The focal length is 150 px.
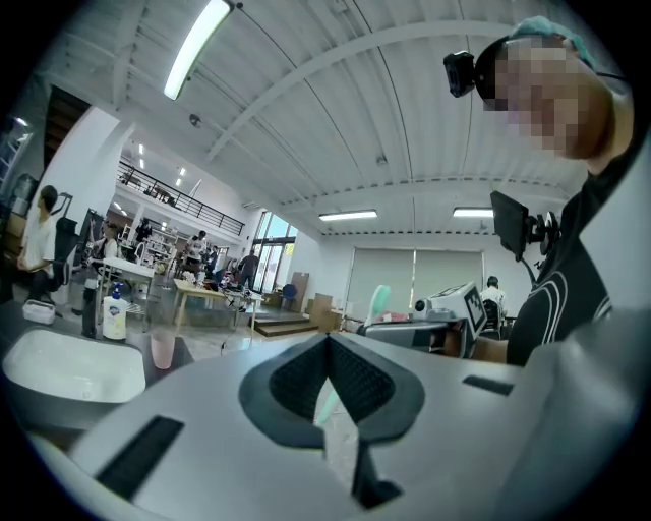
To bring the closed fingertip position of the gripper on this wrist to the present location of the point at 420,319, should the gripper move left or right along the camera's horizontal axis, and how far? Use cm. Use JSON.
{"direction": "right", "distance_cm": 13.4}

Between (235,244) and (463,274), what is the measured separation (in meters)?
8.426

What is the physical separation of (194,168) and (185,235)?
2.991 meters

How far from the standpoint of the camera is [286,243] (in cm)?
553.0

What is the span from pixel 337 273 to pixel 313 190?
2.339 metres

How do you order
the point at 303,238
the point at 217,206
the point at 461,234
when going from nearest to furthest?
the point at 461,234
the point at 303,238
the point at 217,206

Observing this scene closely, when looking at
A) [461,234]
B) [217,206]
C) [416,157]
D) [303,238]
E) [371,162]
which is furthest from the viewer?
[217,206]

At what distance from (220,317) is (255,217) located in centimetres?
540.6

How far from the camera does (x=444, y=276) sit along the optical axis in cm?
299.3

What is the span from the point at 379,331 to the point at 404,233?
3.969 m

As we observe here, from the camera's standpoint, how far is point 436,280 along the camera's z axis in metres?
3.055

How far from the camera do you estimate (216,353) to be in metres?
1.478

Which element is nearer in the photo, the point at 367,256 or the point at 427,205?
the point at 427,205

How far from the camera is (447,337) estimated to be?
149 mm

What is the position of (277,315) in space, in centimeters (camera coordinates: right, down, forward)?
(-116.8, 136.1, 347.9)

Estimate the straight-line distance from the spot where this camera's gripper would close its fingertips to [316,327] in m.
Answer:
4.116

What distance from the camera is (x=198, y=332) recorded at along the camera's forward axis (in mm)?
1808

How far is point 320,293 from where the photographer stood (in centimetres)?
430.0

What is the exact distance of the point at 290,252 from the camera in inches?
213.60

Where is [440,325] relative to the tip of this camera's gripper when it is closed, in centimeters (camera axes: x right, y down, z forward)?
(12.6, 2.3, 3.6)

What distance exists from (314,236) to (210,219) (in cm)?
532.9

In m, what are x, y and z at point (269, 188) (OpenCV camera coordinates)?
(-1.121, -1.403, 2.779)

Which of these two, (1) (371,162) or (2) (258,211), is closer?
(1) (371,162)

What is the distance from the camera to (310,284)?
4.535m

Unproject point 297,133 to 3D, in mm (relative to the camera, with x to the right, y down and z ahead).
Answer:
(-336, -1501, 1513)

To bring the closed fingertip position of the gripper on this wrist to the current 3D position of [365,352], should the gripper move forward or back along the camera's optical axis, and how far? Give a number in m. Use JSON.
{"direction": "back", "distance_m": 0.040}

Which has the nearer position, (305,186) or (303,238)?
(305,186)
